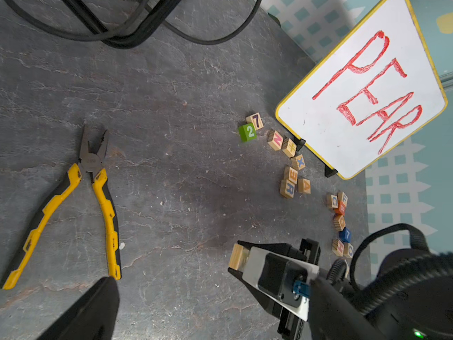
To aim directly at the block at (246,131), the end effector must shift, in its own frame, down.
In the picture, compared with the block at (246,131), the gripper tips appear lower.
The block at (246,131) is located 37.5 cm from the end effector's fingertips.
